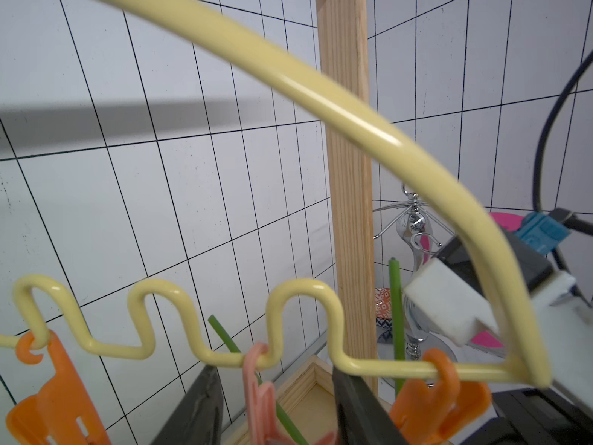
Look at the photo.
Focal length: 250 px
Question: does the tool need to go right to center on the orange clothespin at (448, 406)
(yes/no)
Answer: yes

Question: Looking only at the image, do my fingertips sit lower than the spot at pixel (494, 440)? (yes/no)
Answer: No.

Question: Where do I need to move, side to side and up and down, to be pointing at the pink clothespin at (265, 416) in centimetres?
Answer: Move the gripper 0 cm left and 1 cm down.

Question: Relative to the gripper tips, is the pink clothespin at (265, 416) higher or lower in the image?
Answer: In the image, the pink clothespin at (265, 416) appears lower than the gripper tips.

